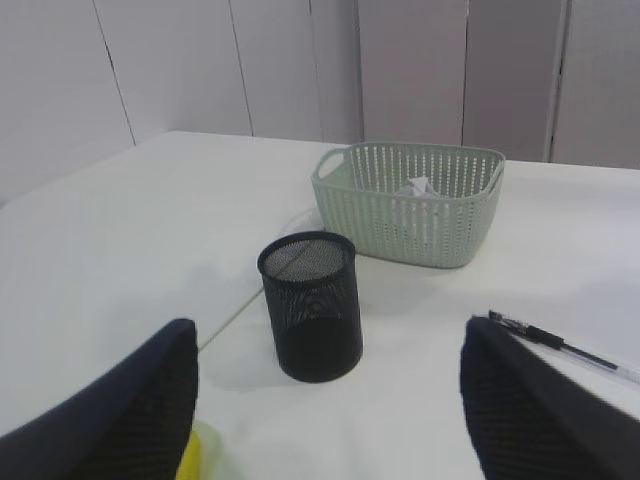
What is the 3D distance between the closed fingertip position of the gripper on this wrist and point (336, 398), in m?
0.311

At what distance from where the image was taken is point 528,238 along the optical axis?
59.7cm

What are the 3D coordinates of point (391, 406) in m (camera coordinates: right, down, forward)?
(0.057, 0.147, 0.397)

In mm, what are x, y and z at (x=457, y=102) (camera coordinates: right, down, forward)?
(496, -440, 1797)

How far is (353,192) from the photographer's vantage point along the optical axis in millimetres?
548

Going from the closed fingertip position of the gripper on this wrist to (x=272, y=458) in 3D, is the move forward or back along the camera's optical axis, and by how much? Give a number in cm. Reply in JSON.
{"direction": "forward", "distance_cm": 24.7}

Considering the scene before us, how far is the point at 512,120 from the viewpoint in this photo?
5.688 feet

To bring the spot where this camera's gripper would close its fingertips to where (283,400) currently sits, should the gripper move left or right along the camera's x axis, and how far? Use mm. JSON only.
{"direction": "left", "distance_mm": 34}

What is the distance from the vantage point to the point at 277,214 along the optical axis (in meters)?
0.726

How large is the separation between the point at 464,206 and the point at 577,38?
4.170ft

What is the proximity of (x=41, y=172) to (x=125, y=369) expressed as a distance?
3.148 feet

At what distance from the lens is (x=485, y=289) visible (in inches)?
20.44

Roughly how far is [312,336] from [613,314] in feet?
0.945

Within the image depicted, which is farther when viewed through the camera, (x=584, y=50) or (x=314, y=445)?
(x=584, y=50)

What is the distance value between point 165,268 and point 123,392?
55.8cm

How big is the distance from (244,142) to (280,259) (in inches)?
25.25

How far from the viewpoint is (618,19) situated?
55.36 inches

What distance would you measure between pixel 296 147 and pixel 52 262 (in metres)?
0.492

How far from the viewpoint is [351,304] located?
16.25 inches

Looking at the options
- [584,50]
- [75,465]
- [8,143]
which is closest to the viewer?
[75,465]

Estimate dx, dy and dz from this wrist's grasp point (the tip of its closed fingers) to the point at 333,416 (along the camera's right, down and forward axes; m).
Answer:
(0.008, 0.122, 0.273)

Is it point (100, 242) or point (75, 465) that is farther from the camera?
point (100, 242)

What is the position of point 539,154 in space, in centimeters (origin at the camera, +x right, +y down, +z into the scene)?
(76.5, -24.1, 173.6)

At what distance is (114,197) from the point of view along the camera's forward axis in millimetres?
831

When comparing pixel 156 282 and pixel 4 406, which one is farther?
pixel 156 282

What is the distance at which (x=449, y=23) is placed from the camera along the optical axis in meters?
1.675

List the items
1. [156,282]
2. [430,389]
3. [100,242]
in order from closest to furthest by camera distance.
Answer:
[430,389], [156,282], [100,242]
